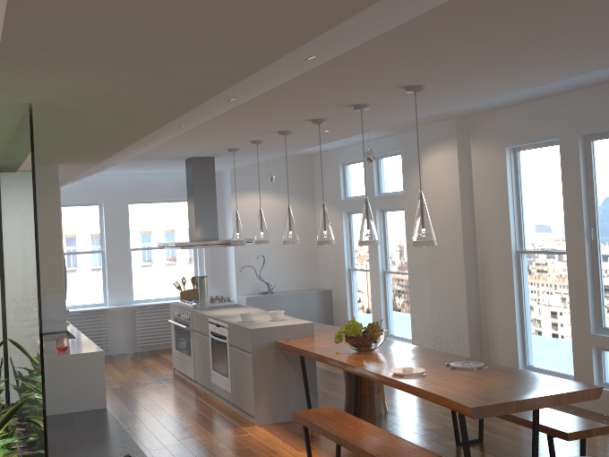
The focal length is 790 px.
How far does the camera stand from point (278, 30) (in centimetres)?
222

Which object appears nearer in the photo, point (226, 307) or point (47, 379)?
point (47, 379)

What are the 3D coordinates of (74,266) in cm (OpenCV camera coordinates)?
(-323, 54, 1108)

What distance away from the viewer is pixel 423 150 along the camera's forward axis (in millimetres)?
8807

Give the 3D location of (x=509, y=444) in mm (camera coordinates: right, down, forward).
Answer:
(1513, 1594, 6005)

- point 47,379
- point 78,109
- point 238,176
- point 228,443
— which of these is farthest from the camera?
point 238,176

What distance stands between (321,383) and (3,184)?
4.19 meters

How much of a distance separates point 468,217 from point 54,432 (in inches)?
184

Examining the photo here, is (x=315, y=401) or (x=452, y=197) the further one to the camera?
(x=452, y=197)

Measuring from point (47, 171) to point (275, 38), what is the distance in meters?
4.12

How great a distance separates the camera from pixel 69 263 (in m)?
11.1

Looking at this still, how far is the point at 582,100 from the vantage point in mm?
6723

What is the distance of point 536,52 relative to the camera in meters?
4.07

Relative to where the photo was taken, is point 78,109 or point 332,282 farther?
point 332,282

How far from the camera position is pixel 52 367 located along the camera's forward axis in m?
5.98

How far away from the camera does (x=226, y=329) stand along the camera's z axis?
749cm

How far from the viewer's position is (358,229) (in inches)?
428

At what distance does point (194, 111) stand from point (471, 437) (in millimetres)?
3683

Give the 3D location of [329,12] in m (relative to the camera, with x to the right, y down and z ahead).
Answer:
(0.06, -0.56, 2.06)

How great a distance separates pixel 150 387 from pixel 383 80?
531cm

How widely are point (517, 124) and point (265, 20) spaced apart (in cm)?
583

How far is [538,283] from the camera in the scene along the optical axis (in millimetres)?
7494

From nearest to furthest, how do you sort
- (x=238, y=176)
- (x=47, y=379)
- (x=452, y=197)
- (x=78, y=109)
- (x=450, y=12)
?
(x=450, y=12) < (x=78, y=109) < (x=47, y=379) < (x=452, y=197) < (x=238, y=176)
